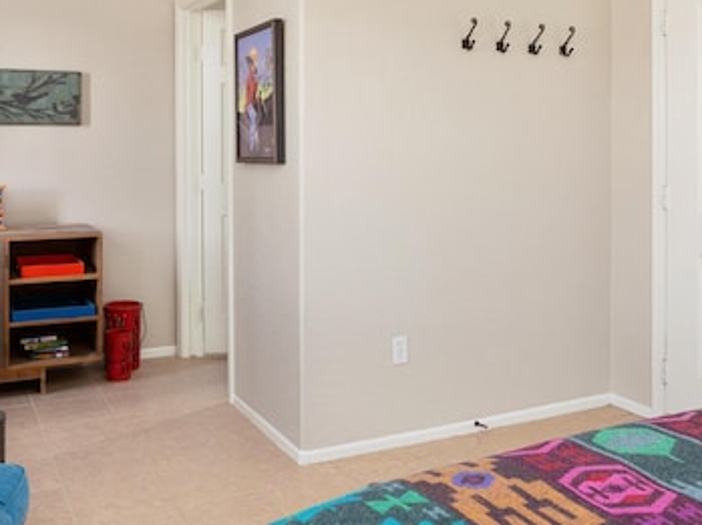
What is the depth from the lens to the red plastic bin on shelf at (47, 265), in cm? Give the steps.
Opposite edges: (17, 267), (85, 264)
Actual size across the line of sight ~ 34.3 cm
Size in the image = sqrt((85 - 17)**2 + (267 - 264)**2) = 68 px
Focal length ~ 810 px
Depth = focal length * actual size / size in the image = 810 * 34.3 / 68 = 408.6 cm
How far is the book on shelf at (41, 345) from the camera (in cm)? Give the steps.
Opposite edges: (20, 347), (68, 344)
Actual size across the line of sight ~ 24.4 cm
Size in the image = sqrt((68 - 20)**2 + (347 - 344)**2) = 48 px
Depth = focal length * actual size / size in the image = 810 * 24.4 / 48 = 411.8 cm
